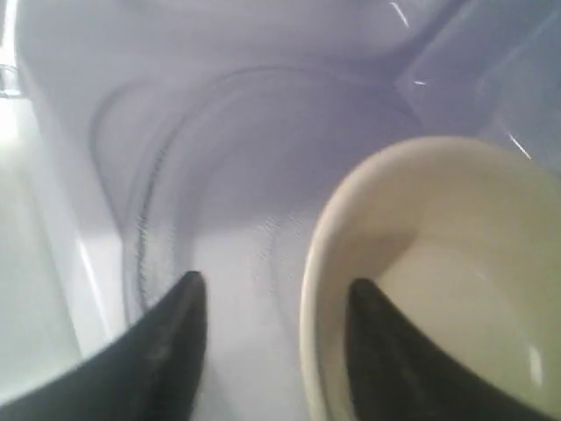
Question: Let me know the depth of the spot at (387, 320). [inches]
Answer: 3.7 in.

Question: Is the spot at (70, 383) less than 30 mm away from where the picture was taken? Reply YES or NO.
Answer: NO.

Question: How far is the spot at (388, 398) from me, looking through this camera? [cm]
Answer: 7.1 cm.

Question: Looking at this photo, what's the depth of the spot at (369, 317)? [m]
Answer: 0.093 m.

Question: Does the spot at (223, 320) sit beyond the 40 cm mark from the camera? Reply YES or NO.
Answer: NO.

